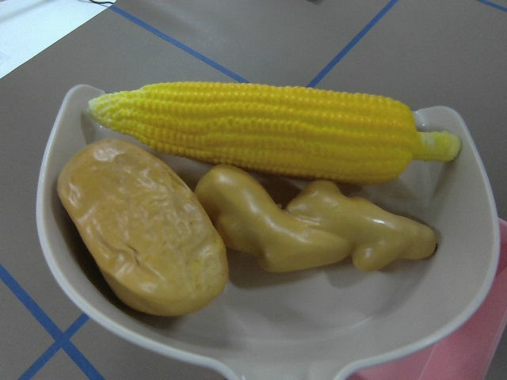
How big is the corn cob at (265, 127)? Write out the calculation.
Real size ≈ 20.1 cm
Edges: (89, 108), (459, 149)
Size in pixels = √((459 - 89)² + (149 - 108)²) = 372 px
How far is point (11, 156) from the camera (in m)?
0.503
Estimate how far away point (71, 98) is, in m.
0.197
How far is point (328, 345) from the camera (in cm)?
16.9
